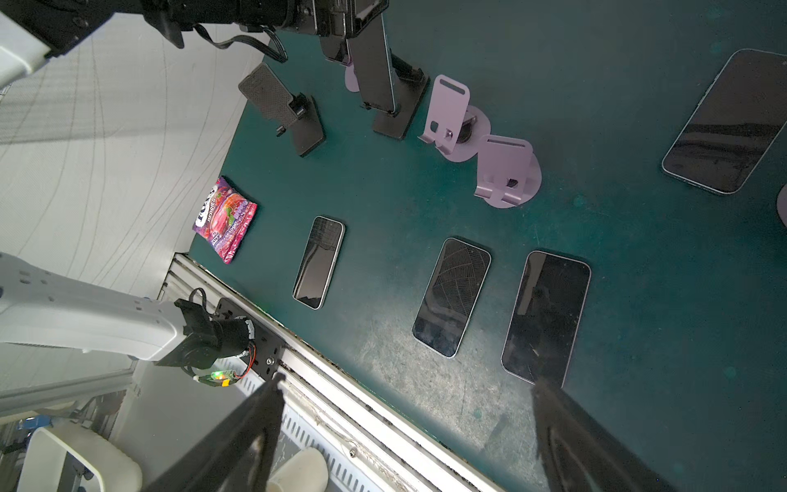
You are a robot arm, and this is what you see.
From the wrist camera, does the phone at (463, 260) show up left or right of the gripper?
Answer:
Right.
Find the distance between the phone at (463, 260) and the camera.
Answer:
0.39 metres.
